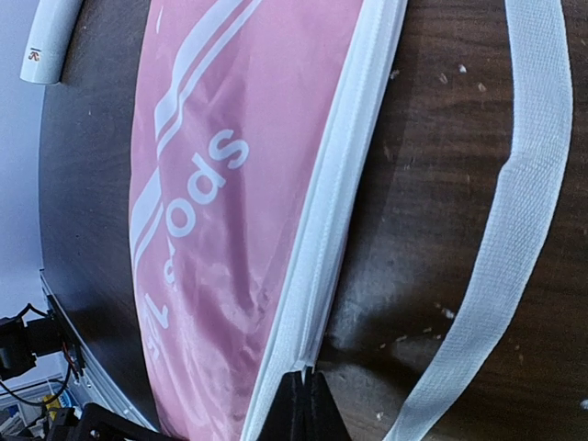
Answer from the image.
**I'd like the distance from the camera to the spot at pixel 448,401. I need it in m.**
The camera is 0.083 meters from the spot at pixel 448,401.

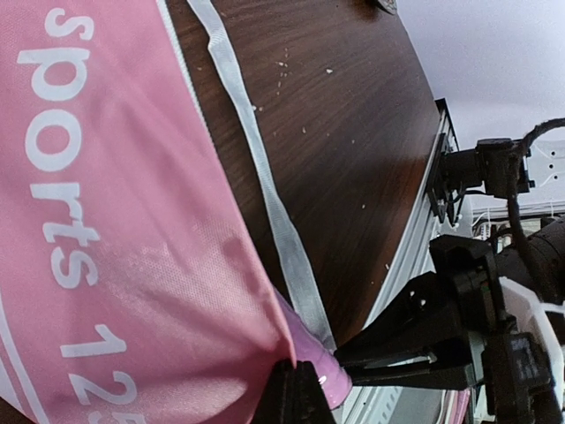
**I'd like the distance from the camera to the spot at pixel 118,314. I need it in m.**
The camera is 0.095 meters from the spot at pixel 118,314.

